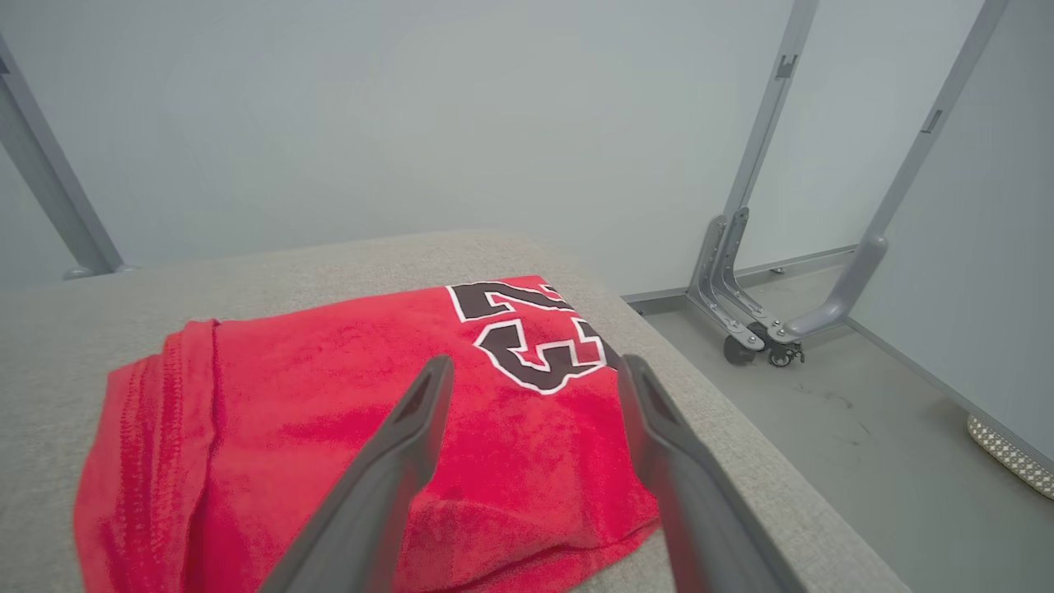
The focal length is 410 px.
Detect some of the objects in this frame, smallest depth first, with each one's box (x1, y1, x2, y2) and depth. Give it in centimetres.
1. red shirt: [74, 277, 658, 593]; 12.8 cm
2. white partition board: [0, 0, 793, 293]; 65.2 cm
3. white partition board: [737, 0, 982, 268]; 74.0 cm

